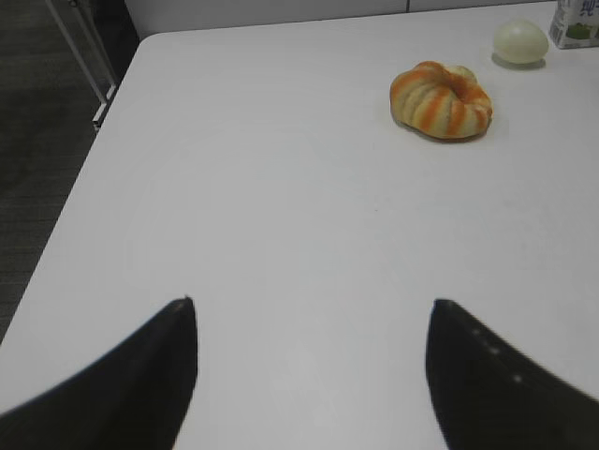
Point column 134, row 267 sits 39.5 cm from the camera.
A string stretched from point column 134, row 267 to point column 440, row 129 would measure 31.5 cm.
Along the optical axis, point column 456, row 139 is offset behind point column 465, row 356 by 37.6 cm.
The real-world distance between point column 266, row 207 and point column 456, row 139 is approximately 20.7 cm.
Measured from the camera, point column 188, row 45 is 63.0 cm away.
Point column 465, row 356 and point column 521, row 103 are 47.4 cm apart.
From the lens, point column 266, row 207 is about 42.9 cm away.
